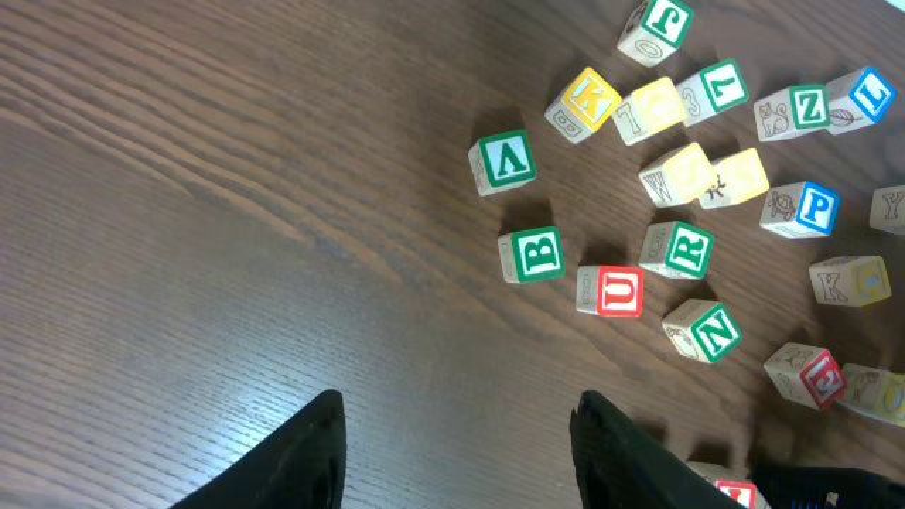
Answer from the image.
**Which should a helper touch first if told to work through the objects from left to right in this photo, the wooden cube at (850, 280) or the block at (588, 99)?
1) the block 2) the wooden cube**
1) the block

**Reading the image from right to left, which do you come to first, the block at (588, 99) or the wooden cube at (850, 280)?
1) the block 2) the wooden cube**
2) the wooden cube

